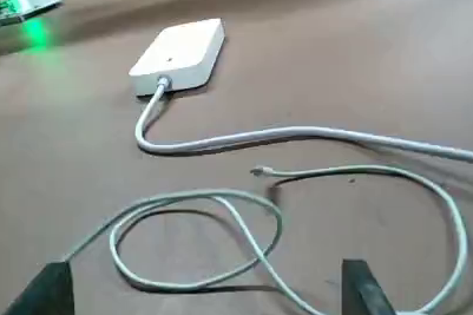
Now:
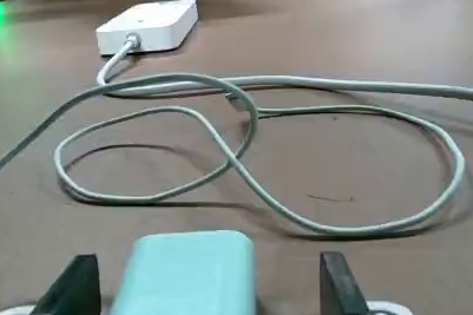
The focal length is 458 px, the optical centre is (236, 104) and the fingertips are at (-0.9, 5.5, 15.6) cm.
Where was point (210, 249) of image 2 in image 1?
out of view
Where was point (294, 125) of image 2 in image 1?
[316, 189]
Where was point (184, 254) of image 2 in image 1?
out of view
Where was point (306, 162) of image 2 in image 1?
[327, 238]
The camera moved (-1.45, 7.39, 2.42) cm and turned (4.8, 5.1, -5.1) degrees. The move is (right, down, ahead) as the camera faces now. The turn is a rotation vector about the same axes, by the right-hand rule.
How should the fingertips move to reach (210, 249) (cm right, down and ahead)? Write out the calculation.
In image 1: out of view, so can't triangulate
Depth ~ 14.3 cm
Right of the camera = (x - centre x) * depth / focal length = (210 - 236) * 14.3 / 458 = -0.8 cm
Down from the camera = (y - centre y) * depth / focal length = (249 - 104) * 14.3 / 458 = 4.5 cm
From the fingertips = (right, down, depth) - fingertips = (-0.8, 4.5, 14.3) - (-0.9, 5.5, 15.6) = (0.1, -1.0, -1.3) cm
Is that point where the fingertips would close? maybe
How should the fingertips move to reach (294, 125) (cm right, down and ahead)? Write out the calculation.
In image 1: (316, 189)
Lens distortion: small
Corrected for the turn = (316, 189) rotated by (-4.8, -5.1, 5.1) degrees = (266, 233)
Disparity in y = 233 - 125 = 108 px
Pixels from centre = 233 - 104 = 129 px
Depth = (focal length * move down - pixels from centre * move ahead) / disparity = (458 * 7.39 - 129 * 2.42) / 108 = (3384.62 - 312.18) / 108 = 3072.44 / 108 = 28.4 cm
Right of the camera = (x - centre x) * depth / focal length = (294 - 236) * 28.4 / 458 = 3.6 cm
Down from the camera = (y - centre y) * depth / focal length = (125 - 104) * 28.4 / 458 = 1.3 cm
From the fingertips = (right, down, depth) - fingertips = (3.6, 1.3, 28.4) - (-0.9, 5.5, 15.6) = (4.5, -4.2, 12.8) cm
Is that point where the fingertips would close? no
